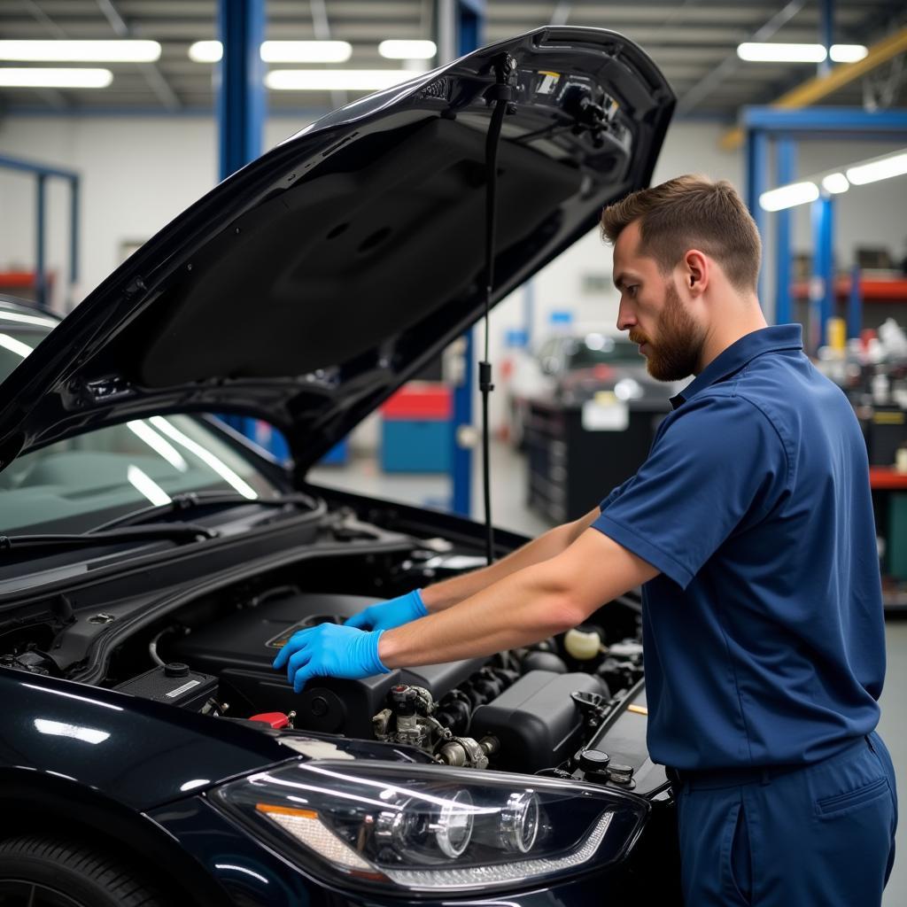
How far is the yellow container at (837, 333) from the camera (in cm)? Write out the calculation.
Edge pixels: (837, 317), (837, 353)
True size ~ 27.6 cm
Apparent size = 353 - 317 = 36 px
Focal length ~ 930 px
Distance from the camera = focal length * true size / apparent size = 930 * 27.6 / 36 = 713.0 cm
